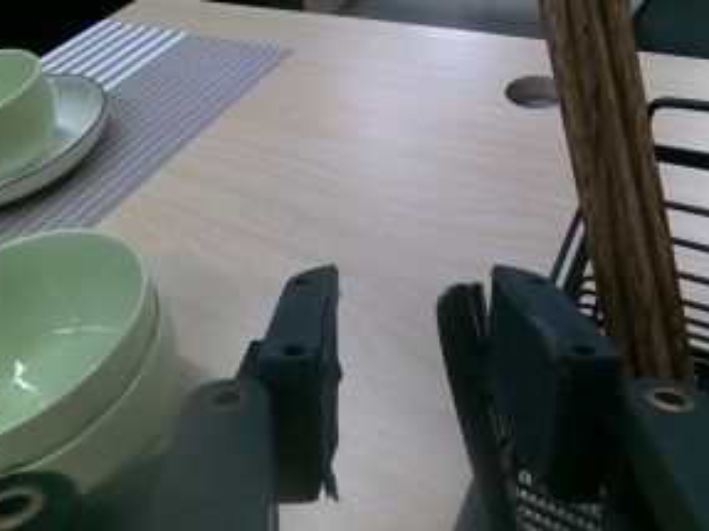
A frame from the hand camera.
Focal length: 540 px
**Find the distance between pixel column 688, row 258 and the camera.**
30.2 centimetres

**Give me the depth of the sticks seen at column 608, row 166.**
16.3 centimetres

**What's the camera's distance to pixel column 72, row 332?**
29.3 centimetres

**How much distance separates the camera from pixel column 95, row 169?**
45.5 centimetres

**what's the real distance pixel column 72, row 332 to the sticks seen at column 608, row 166**
27.3 centimetres

**what is distance between pixel column 688, row 258 and pixel column 448, row 458**
18.3 centimetres

**Depth estimate for pixel column 112, row 381, please.**
21.3 centimetres

